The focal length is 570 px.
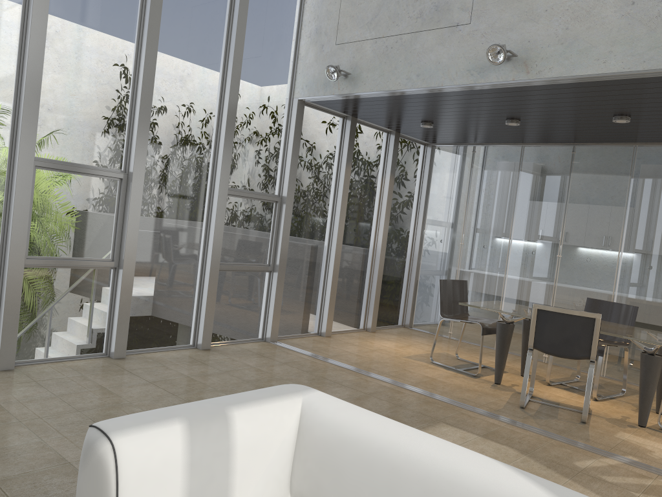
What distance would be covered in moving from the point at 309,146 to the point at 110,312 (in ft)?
9.48

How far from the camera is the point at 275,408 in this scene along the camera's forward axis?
2.14m

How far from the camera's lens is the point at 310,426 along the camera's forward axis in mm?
2124

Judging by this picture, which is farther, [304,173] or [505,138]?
[505,138]

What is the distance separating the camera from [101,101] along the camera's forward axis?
187 inches

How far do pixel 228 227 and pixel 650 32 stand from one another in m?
3.98

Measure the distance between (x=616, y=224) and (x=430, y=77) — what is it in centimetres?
310

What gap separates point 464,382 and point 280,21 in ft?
13.7

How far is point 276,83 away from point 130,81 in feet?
5.54

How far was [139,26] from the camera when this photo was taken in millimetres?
4903

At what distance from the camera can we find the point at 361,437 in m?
1.99

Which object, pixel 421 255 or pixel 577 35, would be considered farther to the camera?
pixel 421 255

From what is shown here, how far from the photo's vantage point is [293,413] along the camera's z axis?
7.14ft

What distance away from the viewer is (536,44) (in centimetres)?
448

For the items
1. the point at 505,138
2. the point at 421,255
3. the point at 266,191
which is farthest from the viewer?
the point at 421,255

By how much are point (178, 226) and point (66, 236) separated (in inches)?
41.5

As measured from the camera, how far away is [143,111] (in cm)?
491

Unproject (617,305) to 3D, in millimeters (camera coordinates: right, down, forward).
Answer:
(3006, 594, 6024)

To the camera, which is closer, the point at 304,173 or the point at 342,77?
the point at 342,77

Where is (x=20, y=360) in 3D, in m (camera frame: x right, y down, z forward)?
(-2.44, 0.88, 4.51)

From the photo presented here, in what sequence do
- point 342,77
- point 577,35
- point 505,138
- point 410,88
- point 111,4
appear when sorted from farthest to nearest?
point 505,138 > point 342,77 > point 410,88 > point 111,4 > point 577,35

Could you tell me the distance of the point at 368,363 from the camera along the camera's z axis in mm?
5940

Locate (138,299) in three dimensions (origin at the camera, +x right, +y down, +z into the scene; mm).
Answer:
(-1749, 467, 5215)
